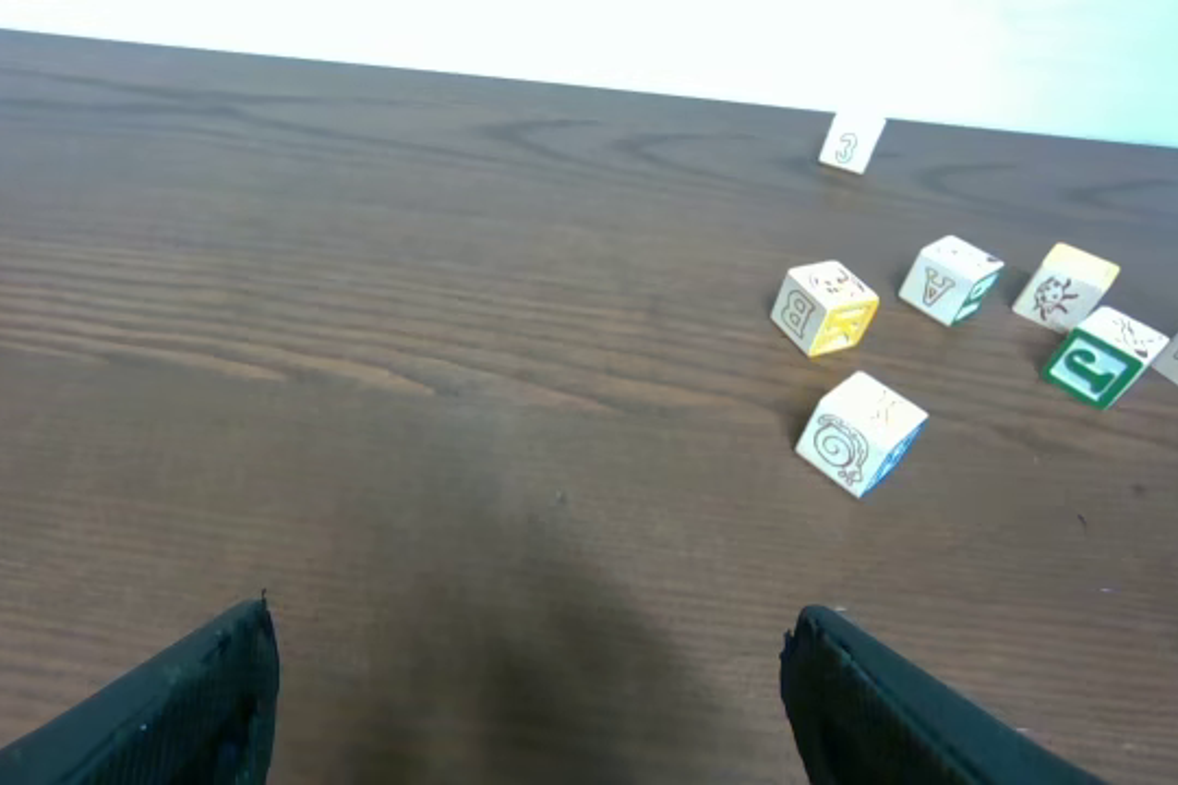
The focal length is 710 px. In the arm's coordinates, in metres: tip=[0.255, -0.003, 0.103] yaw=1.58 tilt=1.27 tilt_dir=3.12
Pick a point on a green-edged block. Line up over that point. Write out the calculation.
Green-edged block: pixel (1091, 369)
Going straight down, the gripper lands: below the image
Error right in the image ≈ 0.259 m
Error up in the image ≈ 0.190 m
Image right, in the arm's axes = (cos(yaw), sin(yaw)) = (cos(1.58), sin(1.58)) = (-0.009, 1.000)
Image up, in the arm's axes = (-sin(yaw), cos(yaw)) = (-1.000, -0.009)
Move = error right × image right + error up × image up = 0.259 × (-0.009, 1.000) + 0.190 × (-1.000, -0.009) = (-0.192, 0.257) m
Target = tip + move = (0.255, -0.003) + (-0.192, 0.257) = (0.063, 0.254) m
Length of the move = √((-0.192)² + 0.257²) = 0.321 m
Lined up already (within 0.02 m)? 0.321 ≥ 0.02, so no
